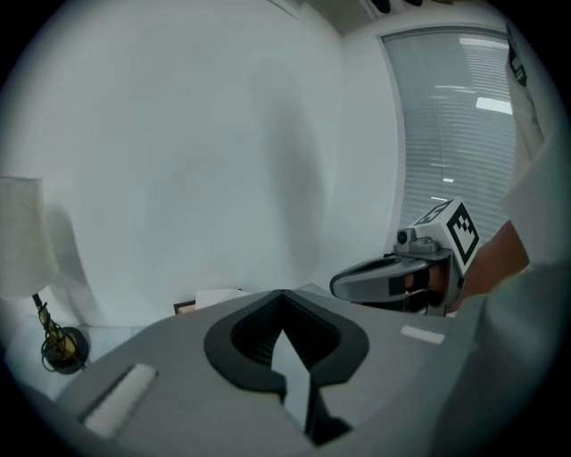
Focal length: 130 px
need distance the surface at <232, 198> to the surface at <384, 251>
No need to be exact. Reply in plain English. Close to 567 mm.
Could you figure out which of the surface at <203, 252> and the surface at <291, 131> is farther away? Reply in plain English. It's the surface at <291, 131>.
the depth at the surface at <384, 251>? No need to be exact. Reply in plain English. The camera is 455 mm from the surface at <384, 251>.
